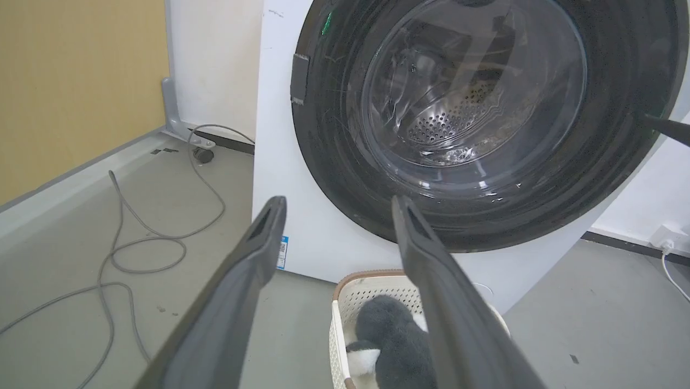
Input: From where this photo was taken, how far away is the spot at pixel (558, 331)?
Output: 69.8 cm
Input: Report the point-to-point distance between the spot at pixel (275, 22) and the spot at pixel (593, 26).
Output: 39.3 cm
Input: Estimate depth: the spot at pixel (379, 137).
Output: 45.7 cm
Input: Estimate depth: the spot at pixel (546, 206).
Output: 41.0 cm
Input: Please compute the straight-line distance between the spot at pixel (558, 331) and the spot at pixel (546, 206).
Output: 52.1 cm
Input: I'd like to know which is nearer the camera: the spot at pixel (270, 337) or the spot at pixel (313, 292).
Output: the spot at pixel (270, 337)
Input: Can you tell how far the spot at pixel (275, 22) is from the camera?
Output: 34.8 cm
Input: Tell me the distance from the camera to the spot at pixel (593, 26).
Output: 29.4 cm
